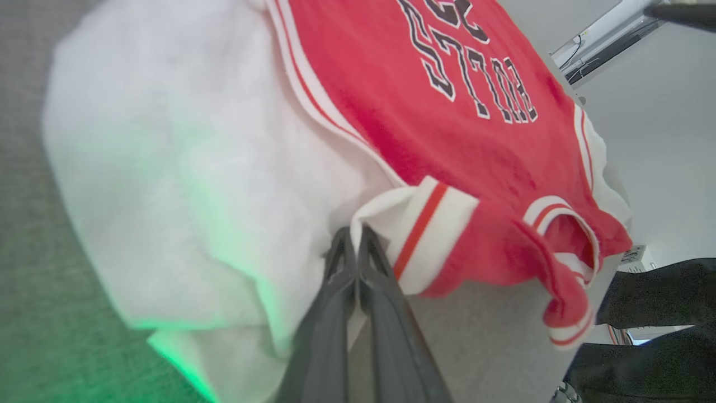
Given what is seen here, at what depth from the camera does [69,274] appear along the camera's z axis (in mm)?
61

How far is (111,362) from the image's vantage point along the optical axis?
6.1 centimetres

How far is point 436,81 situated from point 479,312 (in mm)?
130

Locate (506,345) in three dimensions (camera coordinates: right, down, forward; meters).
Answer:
(0.079, 0.079, 0.141)

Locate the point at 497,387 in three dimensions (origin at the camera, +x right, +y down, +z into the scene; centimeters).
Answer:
(6.9, 9.5, 13.1)

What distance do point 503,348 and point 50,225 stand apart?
0.183 m

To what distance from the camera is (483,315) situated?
0.448 ft

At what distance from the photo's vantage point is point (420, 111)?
5.57 inches

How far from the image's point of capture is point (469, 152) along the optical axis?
155mm

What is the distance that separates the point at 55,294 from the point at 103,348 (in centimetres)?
1.7

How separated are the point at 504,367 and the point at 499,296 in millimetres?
35

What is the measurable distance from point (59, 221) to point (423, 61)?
17.5 centimetres

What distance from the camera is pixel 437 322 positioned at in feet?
0.390

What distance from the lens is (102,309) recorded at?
63 mm

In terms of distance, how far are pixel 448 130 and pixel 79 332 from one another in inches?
6.28

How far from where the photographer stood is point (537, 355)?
0.508 ft

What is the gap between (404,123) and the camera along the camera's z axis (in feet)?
0.427

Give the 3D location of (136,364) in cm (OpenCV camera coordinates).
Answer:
(-5.3, 4.1, 6.3)
